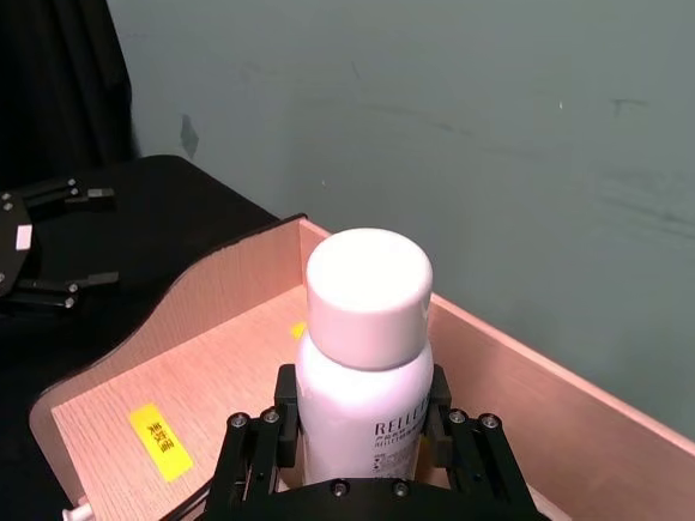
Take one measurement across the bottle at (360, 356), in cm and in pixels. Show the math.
True size ≈ 3.8 cm
Opposite edges: (297, 356), (431, 356)
Size in the image = 431 - 297 = 134 px
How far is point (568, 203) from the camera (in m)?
0.311
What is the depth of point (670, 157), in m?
0.258
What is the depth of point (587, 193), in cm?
30.0
